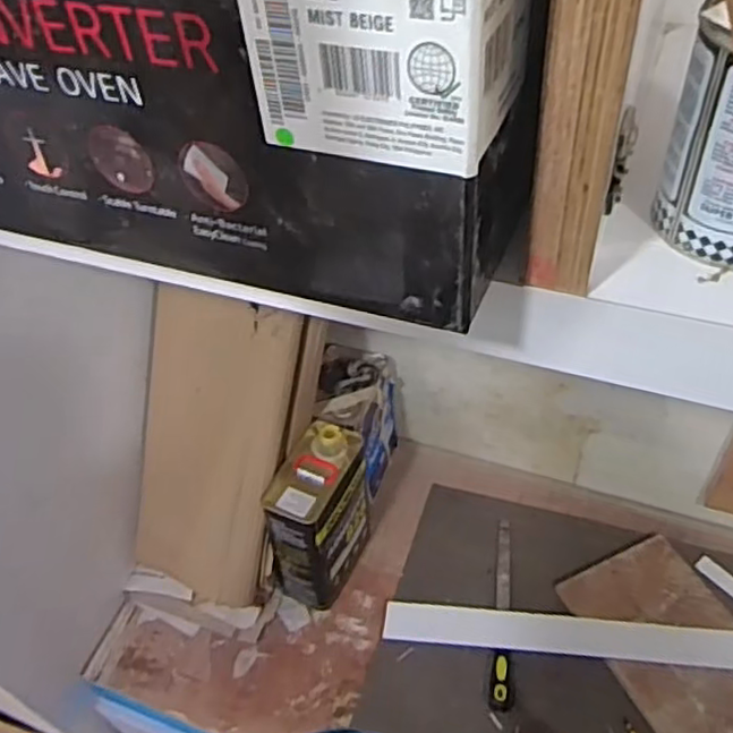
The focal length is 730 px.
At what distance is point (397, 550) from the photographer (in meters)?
1.219

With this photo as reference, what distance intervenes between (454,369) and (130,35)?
89.1cm

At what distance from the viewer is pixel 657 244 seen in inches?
18.40

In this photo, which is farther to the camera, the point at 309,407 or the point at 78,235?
the point at 309,407

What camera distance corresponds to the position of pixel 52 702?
3.524ft

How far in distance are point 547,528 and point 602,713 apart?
0.297 meters

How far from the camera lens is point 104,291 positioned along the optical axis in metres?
0.937

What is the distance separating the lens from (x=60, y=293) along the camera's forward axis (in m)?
0.878

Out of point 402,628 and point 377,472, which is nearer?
point 402,628

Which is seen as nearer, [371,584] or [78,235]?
[78,235]

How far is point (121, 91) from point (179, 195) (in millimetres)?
66

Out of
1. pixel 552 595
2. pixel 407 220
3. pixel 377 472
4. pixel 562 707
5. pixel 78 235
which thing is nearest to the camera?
pixel 407 220

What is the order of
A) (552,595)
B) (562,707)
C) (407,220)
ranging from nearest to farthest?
(407,220)
(562,707)
(552,595)

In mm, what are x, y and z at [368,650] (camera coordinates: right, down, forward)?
(3, 429, 1102)

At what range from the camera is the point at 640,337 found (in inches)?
17.84

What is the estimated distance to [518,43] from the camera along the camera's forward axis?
14.41 inches

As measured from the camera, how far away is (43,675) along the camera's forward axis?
1032 mm

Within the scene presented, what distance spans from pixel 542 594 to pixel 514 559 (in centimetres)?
7.3

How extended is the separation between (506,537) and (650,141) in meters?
0.865

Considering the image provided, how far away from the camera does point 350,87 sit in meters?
0.338

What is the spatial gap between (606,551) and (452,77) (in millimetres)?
1015

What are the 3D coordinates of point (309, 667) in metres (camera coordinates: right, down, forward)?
(-0.085, 0.454, 1.102)

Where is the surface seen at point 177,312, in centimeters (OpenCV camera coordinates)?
(-26.6, -7.6, 102.7)
